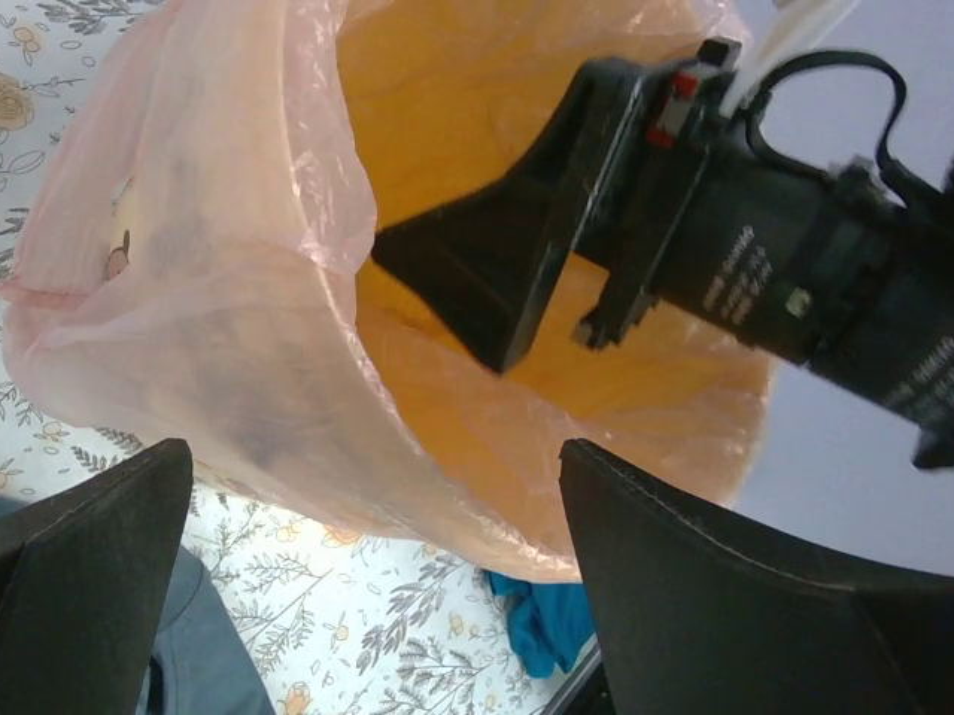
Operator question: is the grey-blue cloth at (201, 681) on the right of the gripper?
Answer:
no
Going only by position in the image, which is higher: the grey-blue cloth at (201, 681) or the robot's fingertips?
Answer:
the robot's fingertips
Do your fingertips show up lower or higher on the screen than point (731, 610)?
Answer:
higher
